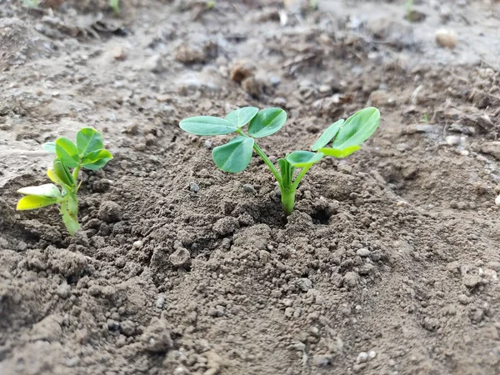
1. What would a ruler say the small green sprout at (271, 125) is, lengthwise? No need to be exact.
78 mm
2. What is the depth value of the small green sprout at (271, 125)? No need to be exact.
312 mm
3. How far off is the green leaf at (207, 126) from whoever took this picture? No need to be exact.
307 mm
